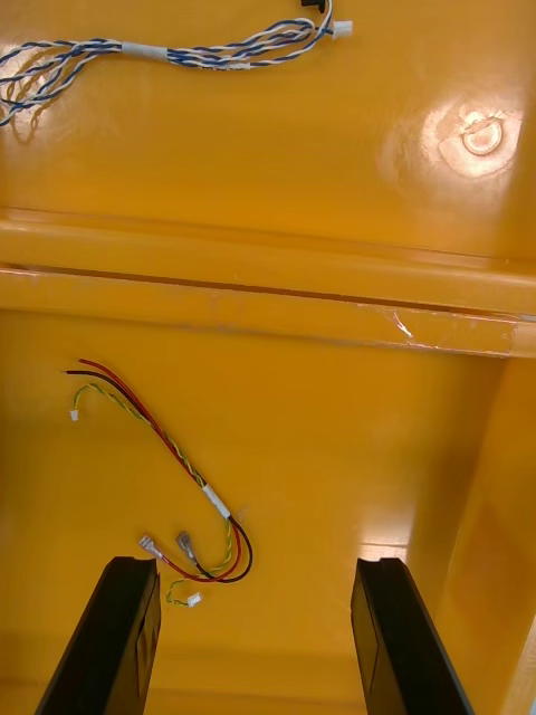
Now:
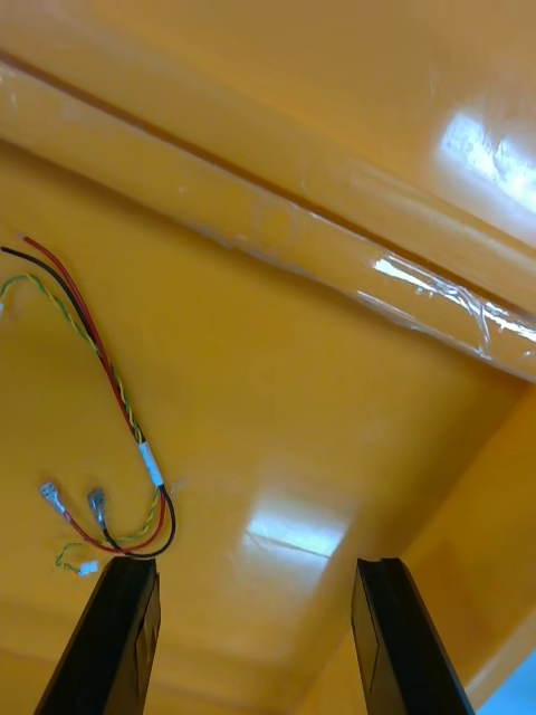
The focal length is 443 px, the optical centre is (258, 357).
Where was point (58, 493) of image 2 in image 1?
[154, 542]
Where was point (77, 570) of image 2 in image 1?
[185, 603]
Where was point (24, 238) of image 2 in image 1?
[79, 360]
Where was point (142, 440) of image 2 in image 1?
[204, 484]
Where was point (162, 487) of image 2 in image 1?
[230, 518]
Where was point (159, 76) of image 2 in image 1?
[128, 247]
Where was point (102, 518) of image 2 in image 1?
[192, 556]
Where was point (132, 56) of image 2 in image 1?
[109, 241]
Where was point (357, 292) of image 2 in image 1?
[302, 333]
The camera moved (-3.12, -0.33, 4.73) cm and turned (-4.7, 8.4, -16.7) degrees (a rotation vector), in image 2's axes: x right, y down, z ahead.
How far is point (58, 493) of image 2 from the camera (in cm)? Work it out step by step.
In image 1: (154, 542)
Lens distortion: small
Corrected for the turn = (154, 542) rotated by (4.7, -8.4, 16.7) degrees = (41, 462)
Shift in y = 462 - 493 = -31 px
Pixels from centre = 462 - 357 = 105 px
Depth = (focal length * move down - pixels from centre * move ahead) / shift = (443 * (-0.33) - 105 * 4.73) / (-31) = (-146.19 - 496.65) / (-31) = -642.84 / (-31) = 20.7 cm
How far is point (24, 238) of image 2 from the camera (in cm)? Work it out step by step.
In image 1: (79, 360)
Lens distortion: small
Corrected for the turn = (79, 360) rotated by (4.7, -8.4, 16.7) degrees = (10, 257)
Shift in y = 257 - 238 = 19 px
Pixels from centre = 257 - 357 = -100 px
Depth = (focal length * move down - pixels from centre * move ahead) / shift = (443 * (-0.33) - (-100) * 4.73) / 19 = (-146.19 - (-473)) / 19 = 326.81 / 19 = 17.2 cm
